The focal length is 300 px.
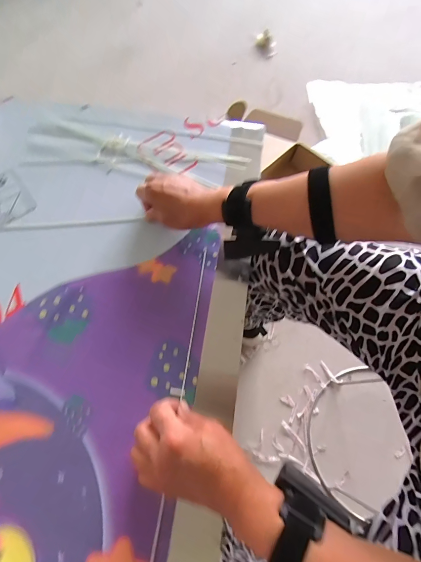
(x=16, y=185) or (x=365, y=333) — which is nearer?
(x=365, y=333)

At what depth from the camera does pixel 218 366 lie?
23.91 inches

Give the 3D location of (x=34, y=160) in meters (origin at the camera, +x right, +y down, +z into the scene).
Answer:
(-0.284, -0.194, 0.485)

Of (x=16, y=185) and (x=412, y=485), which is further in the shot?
(x=16, y=185)

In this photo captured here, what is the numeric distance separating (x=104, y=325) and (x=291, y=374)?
58.3 cm

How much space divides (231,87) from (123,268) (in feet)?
3.977

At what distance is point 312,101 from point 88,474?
4.670ft

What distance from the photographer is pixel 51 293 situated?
0.398 m

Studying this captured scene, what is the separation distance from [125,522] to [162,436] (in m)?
0.112

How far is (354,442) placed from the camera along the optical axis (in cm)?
74.9

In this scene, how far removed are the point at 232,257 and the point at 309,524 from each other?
275 mm

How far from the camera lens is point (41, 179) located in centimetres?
47.0

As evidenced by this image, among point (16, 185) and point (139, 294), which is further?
point (16, 185)

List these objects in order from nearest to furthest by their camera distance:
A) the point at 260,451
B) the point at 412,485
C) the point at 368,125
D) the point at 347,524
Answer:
the point at 347,524, the point at 412,485, the point at 260,451, the point at 368,125

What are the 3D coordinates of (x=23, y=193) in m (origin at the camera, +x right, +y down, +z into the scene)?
(-0.285, -0.133, 0.459)

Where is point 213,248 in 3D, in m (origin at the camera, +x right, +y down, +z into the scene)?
(0.004, -0.046, 0.428)

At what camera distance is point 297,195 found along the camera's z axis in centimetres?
30.9

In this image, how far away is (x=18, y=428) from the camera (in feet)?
1.104

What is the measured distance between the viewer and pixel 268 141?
108.7 cm

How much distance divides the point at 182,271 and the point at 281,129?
0.916m

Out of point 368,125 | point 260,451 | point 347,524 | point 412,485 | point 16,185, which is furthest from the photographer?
point 368,125

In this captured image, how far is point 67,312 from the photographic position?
390 millimetres

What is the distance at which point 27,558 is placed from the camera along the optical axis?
0.295 metres
